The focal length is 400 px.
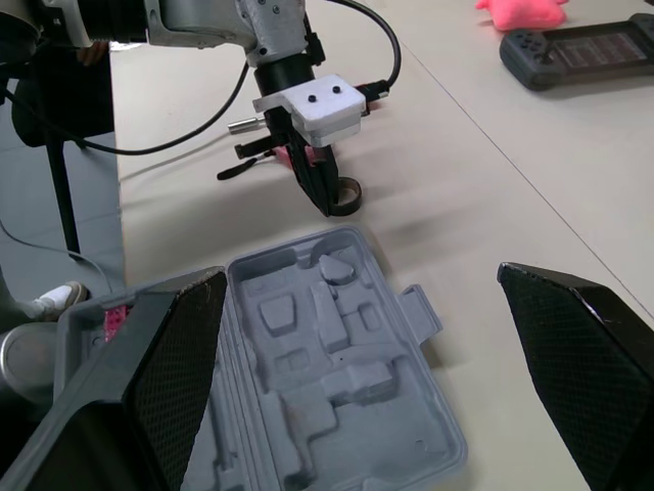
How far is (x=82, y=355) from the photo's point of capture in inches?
11.86

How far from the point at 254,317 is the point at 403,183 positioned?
197mm

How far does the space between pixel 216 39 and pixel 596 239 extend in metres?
0.36

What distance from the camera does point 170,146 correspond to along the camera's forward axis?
1.452 ft

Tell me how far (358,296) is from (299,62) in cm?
18.8

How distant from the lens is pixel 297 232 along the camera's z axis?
1.206ft

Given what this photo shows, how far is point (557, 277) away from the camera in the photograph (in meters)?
0.08

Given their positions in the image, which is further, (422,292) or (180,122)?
(180,122)

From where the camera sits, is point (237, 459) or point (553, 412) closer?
point (553, 412)

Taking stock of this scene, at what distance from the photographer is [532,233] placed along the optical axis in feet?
1.18

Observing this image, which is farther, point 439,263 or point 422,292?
point 439,263

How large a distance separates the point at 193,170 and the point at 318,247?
0.17 m

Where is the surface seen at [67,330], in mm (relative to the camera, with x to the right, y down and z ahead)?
(-200, 65, 303)

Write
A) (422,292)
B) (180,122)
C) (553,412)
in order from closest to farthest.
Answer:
1. (553,412)
2. (422,292)
3. (180,122)

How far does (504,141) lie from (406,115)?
11.3 centimetres

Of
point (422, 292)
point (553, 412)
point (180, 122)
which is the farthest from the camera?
point (180, 122)

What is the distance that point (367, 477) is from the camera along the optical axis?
246 mm

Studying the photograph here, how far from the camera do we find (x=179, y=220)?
1.252 feet

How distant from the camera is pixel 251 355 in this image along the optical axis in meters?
0.29

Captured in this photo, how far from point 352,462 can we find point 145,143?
388 mm

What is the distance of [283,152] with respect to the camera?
0.41 m

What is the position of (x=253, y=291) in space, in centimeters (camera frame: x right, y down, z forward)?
(-6.2, 3.7, 32.7)

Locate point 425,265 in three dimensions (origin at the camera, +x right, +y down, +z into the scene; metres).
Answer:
(0.082, 0.017, 0.342)
